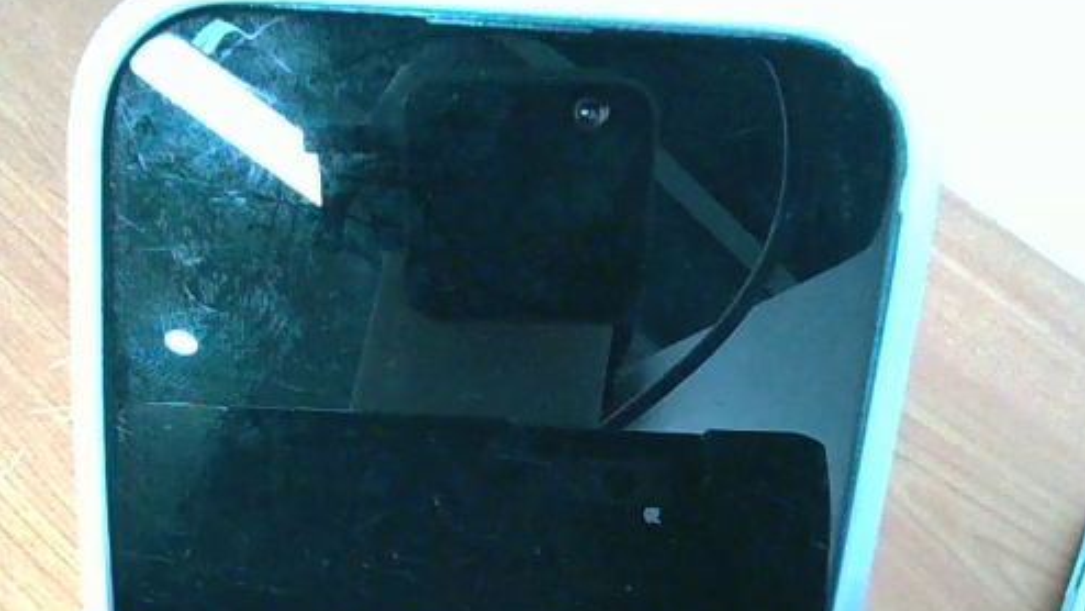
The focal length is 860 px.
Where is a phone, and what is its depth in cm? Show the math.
Position in the image: (499, 297)
Endpoints: (77, 442), (890, 442)
Size in pixels = 890 - 77 = 813 px
Real size ≈ 7.5 cm
Depth = focal length · real size / size in pixels = 860 · 7.5 / 813 = 7.9 cm
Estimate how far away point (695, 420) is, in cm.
7.8
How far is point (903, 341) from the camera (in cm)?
7.6
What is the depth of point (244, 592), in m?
0.083
